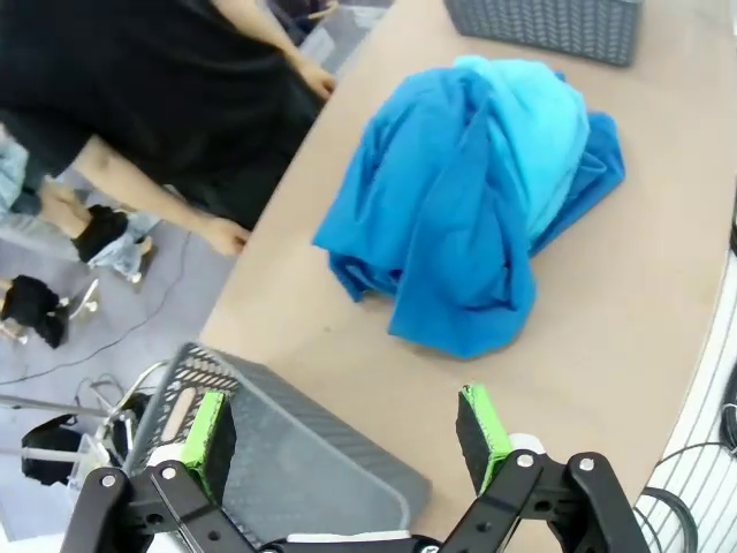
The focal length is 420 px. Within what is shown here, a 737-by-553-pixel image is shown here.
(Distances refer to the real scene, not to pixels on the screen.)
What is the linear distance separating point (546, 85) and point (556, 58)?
214mm

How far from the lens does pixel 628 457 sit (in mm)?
335

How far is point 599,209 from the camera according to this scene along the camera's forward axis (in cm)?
41.4

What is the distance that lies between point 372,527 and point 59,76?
0.74m

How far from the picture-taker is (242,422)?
51.4 centimetres

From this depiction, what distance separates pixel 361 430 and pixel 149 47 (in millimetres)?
620

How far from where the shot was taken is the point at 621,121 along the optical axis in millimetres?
427

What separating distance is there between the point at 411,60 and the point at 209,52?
327mm

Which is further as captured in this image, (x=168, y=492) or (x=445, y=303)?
(x=445, y=303)

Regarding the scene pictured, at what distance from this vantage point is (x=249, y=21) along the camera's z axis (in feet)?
2.17

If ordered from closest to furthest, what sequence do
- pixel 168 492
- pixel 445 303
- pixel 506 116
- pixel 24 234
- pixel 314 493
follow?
pixel 168 492
pixel 506 116
pixel 445 303
pixel 314 493
pixel 24 234

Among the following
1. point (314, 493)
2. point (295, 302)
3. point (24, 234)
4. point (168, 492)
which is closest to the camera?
point (168, 492)

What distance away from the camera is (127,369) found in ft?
6.19

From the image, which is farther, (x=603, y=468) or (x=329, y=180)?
(x=329, y=180)

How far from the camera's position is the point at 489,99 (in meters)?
0.35

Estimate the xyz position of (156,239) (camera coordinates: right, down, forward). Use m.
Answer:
(-1.088, -0.239, 2.033)

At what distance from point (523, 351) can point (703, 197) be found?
290mm

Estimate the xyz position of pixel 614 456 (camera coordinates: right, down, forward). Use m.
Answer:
(0.254, 0.173, 0.341)

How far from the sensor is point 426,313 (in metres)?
0.40

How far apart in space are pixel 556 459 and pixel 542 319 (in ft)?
0.48

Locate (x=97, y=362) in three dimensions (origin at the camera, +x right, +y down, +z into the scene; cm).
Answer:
(-148.9, 44.2, 201.0)

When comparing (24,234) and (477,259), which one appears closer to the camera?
(477,259)

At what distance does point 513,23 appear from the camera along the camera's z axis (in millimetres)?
470
